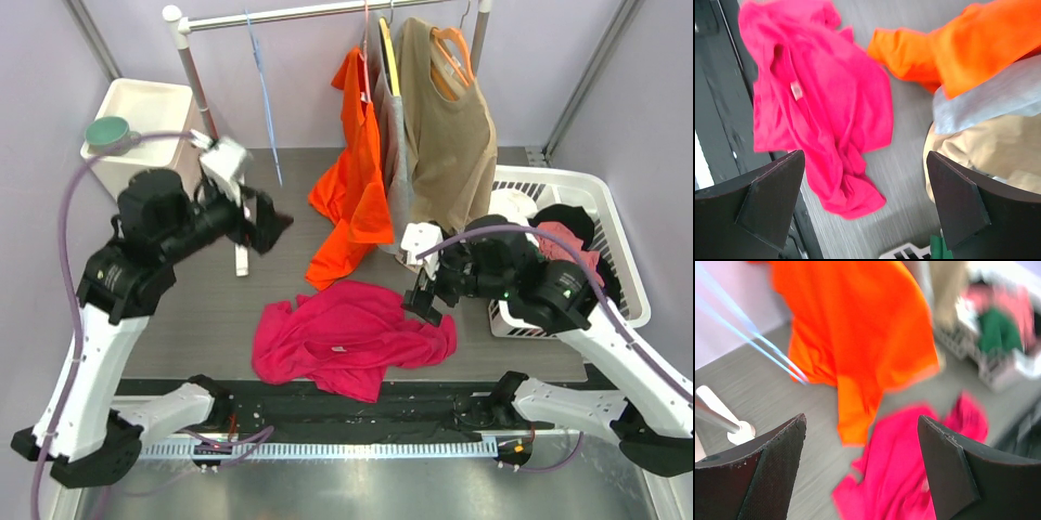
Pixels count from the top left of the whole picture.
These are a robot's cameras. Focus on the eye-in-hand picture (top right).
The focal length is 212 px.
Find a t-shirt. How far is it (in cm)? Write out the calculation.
Pixel: (825, 97)
Edge pixels: (753, 115), (892, 98)
Span in the image = √((892 − 753)² + (115 − 98)²) = 140 px
Physical span ≈ 27.2 cm
Depth = focal length × physical span / span in the image = 212 × 27.2 / 140 = 41.2 cm
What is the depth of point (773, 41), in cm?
35.0
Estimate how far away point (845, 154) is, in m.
0.395
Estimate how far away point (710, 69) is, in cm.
39.2
